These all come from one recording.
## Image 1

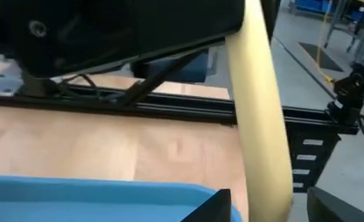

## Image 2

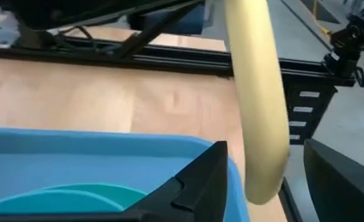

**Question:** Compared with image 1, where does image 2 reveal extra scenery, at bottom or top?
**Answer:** Bottom

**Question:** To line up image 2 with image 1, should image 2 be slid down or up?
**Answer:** Down

